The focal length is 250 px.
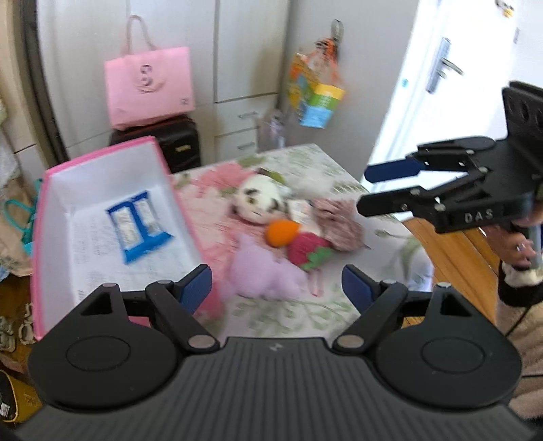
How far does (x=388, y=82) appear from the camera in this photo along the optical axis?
2.200 feet

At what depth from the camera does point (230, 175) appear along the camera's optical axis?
495 millimetres

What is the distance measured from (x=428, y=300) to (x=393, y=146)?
898 millimetres

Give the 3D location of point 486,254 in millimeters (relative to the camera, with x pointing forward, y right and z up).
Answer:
(1272, 1478, -315)

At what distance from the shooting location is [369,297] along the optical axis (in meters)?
0.10

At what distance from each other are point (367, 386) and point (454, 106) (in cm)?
118.9

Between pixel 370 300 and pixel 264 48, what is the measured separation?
119.6cm

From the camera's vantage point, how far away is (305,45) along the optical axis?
0.94 meters

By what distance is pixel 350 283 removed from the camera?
12.5 centimetres

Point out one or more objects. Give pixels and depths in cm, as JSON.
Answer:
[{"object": "blue packet", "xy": [141, 226], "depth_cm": 35.0}, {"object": "bed", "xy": [343, 176], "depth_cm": 54.2}, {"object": "lilac plush", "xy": [261, 271], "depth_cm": 31.8}]

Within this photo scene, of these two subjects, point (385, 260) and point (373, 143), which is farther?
point (373, 143)

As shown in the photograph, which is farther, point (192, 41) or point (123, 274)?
point (192, 41)

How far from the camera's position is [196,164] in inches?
37.84

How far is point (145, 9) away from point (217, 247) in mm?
891

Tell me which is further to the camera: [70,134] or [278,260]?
[70,134]

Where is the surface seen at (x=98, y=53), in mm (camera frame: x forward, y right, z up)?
(615, -630, 562)

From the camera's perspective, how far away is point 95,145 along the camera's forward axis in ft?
2.77

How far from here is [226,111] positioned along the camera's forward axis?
45.02 inches
